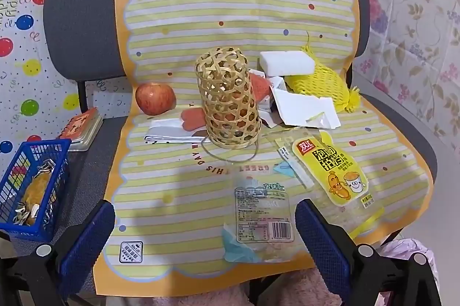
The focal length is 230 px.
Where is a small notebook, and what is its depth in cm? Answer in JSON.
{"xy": [81, 128], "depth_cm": 38.8}
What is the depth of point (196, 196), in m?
0.286
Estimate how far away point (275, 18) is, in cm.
41.5
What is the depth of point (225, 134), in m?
0.325
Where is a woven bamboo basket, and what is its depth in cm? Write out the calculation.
Position in the image: (227, 99)
Endpoints: (202, 104), (253, 93)
Apparent span = √((253 - 202)² + (104 - 93)²) = 52 px
True span ≈ 6.9 cm
Distance from the camera = focal length × true span / apparent span = 230 × 6.9 / 52 = 30.5 cm
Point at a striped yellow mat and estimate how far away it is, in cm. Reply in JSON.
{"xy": [239, 11], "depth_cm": 40.2}
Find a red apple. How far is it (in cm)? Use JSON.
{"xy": [155, 98], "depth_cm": 43.9}
